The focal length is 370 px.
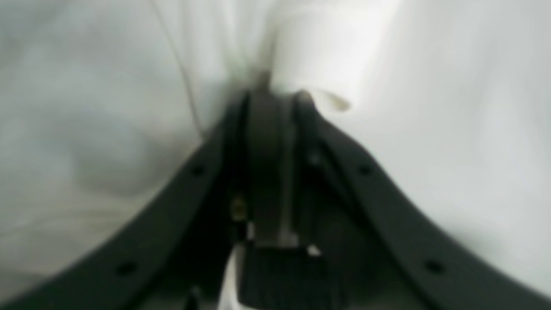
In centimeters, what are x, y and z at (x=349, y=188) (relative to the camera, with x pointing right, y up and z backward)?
(1.6, -0.7, -8.1)

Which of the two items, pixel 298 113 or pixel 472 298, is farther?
pixel 298 113

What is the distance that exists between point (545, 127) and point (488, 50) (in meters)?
0.038

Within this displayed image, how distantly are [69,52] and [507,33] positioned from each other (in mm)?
155

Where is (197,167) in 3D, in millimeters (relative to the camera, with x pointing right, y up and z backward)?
(-19, -3, -89)

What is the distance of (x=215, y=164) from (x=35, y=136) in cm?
6.8

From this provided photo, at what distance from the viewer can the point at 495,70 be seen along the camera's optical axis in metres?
0.135

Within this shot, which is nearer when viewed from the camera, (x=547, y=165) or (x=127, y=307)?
(x=127, y=307)

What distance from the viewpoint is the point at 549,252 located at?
0.480 ft

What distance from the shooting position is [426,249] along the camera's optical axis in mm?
64

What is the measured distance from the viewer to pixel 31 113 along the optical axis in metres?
0.118

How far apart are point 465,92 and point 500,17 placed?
3.1cm

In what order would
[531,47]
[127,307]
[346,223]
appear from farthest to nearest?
[531,47] > [346,223] > [127,307]

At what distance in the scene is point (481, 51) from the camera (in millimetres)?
134

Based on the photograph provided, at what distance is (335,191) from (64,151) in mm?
88

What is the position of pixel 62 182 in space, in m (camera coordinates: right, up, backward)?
(-0.068, -0.009, -0.119)

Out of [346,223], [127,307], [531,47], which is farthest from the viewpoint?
[531,47]

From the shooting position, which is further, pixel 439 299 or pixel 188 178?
pixel 188 178

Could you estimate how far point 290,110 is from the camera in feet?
0.347

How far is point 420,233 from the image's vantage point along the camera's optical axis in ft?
0.221

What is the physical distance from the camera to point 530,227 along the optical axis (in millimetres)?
144

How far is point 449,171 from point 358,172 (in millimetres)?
71

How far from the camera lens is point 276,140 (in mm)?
97
